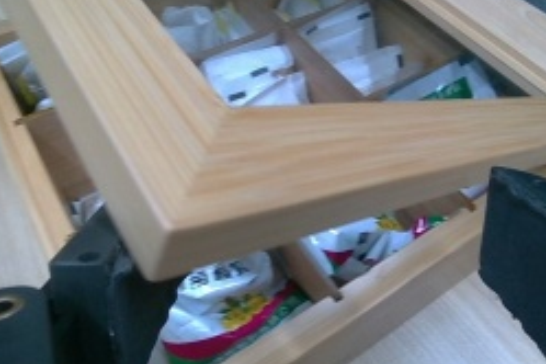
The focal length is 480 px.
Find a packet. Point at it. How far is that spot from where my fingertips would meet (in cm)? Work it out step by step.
Where the fingertips would meet: pixel (328, 201), depth ≈ 11.2 cm
Packet: pixel (237, 299), depth ≈ 18.3 cm
Ahead = object depth - fingertip depth = 18.3 - 11.2 = 7.1 cm
Right of the fingertips ≈ -2.9 cm
Down from the fingertips ≈ 4.3 cm
Straight-line distance = √(ahead² + right² + down²) = √(7.1² + (-2.9)² + 4.3²) = 8.8 cm
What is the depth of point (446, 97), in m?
0.245
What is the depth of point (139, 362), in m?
0.075
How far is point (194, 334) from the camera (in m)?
0.174
